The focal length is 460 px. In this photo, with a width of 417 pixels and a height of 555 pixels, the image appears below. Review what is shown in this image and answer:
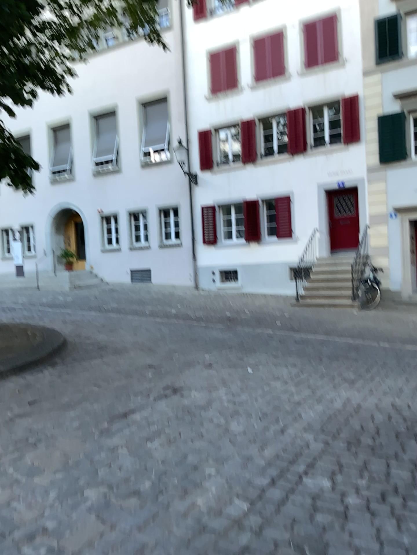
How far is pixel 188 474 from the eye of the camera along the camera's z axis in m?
2.85

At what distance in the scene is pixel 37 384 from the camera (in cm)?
477

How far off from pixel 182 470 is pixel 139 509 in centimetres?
51

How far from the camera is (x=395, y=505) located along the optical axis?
8.32 ft

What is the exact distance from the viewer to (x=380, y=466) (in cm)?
304

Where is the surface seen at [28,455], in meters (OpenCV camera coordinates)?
(-1.20, 1.23, 3.11)

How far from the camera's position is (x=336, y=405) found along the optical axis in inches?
171

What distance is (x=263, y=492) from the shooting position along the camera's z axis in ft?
8.73

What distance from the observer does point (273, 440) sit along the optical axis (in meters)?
3.47

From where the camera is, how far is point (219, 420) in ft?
12.7

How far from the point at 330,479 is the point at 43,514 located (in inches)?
65.4

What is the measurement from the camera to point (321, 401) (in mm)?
4473

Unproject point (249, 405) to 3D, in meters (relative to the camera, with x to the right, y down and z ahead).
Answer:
(0.39, 1.24, 4.29)

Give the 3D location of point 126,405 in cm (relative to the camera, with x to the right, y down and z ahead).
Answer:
(-73, 121, 417)
